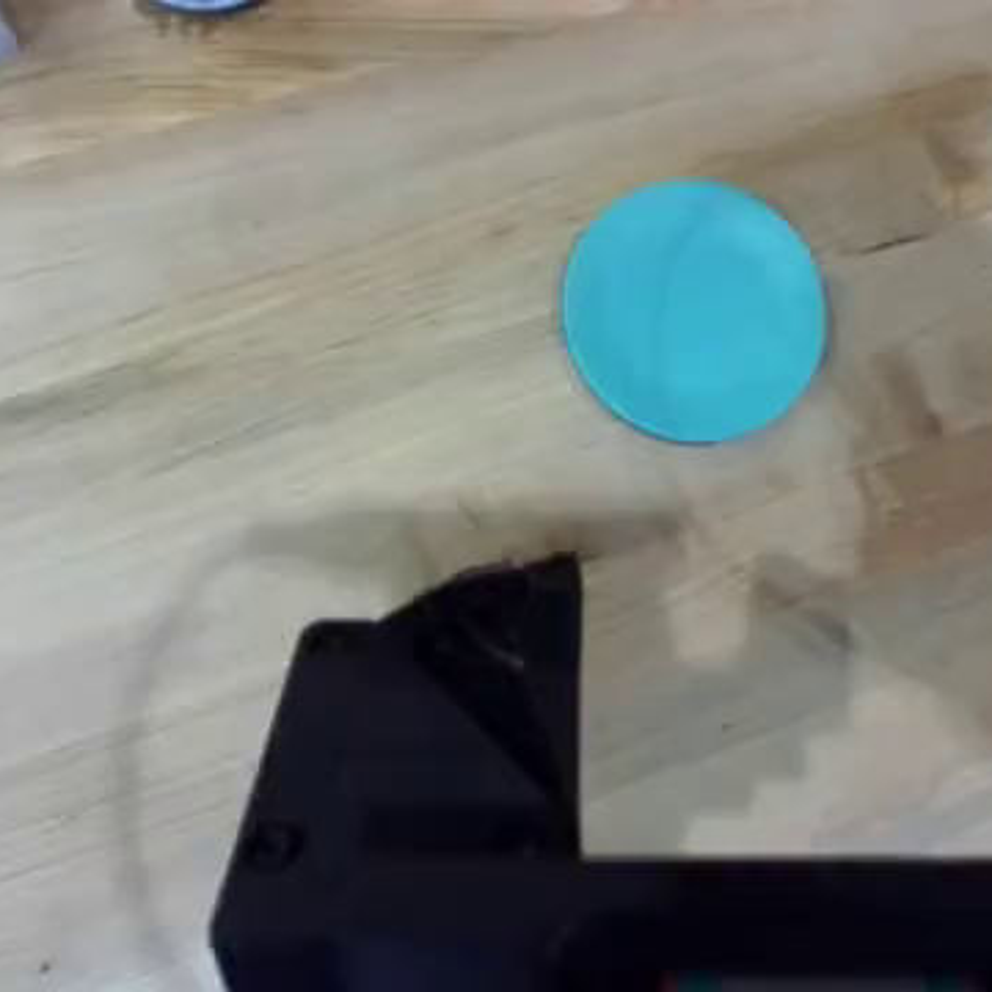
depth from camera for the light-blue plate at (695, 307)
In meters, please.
Its depth is about 0.433 m.

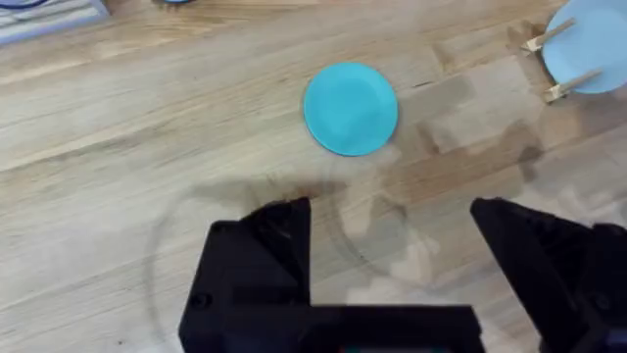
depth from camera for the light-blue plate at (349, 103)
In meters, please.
Its depth is about 0.432 m.

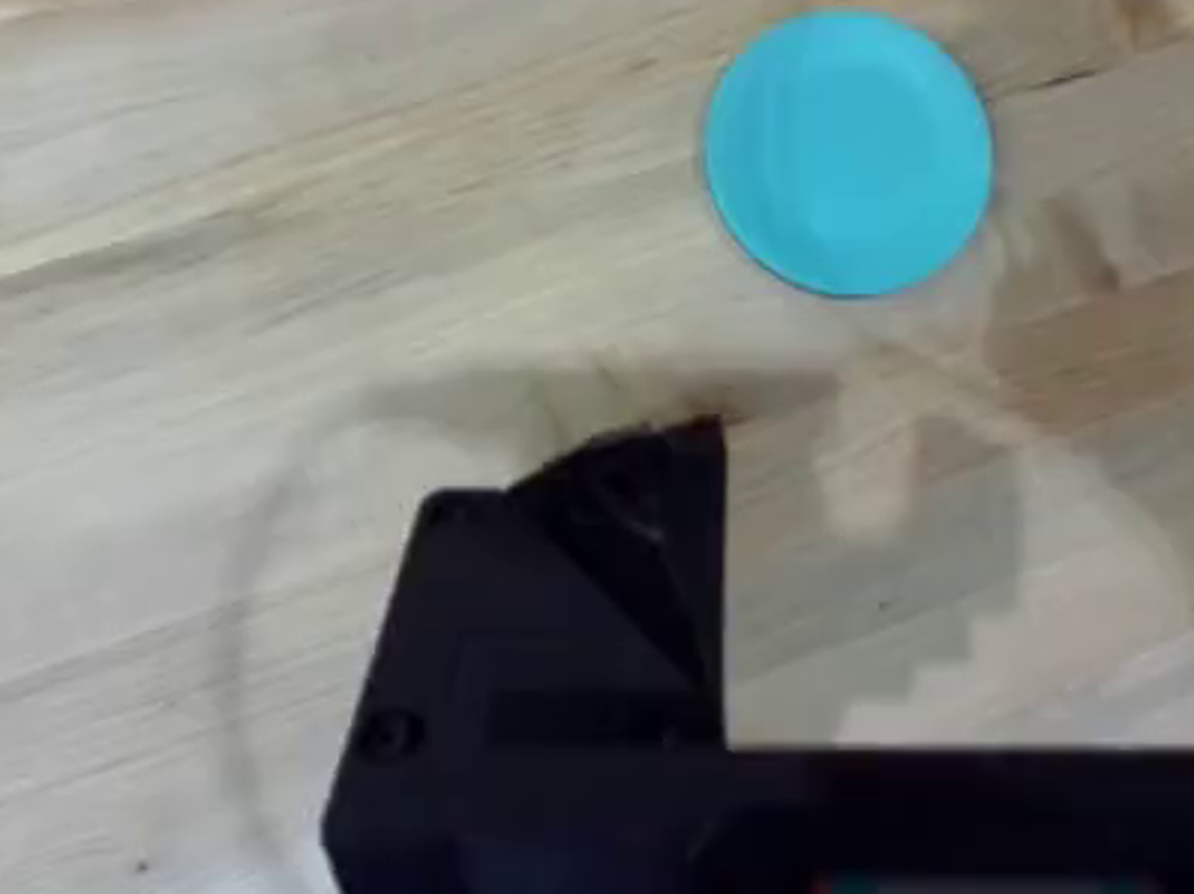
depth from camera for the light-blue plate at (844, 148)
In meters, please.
Its depth is about 0.433 m.

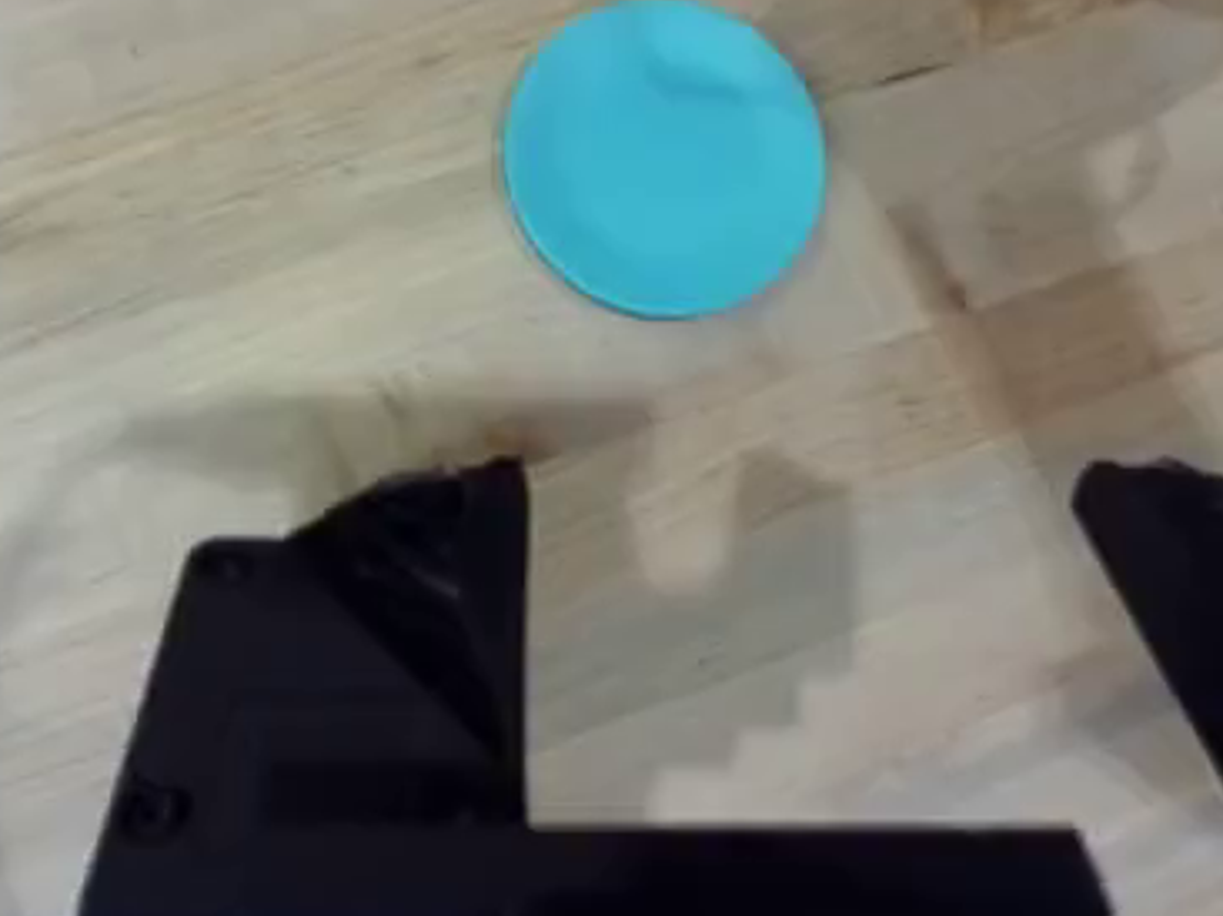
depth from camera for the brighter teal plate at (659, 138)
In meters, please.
Its depth is about 0.432 m.

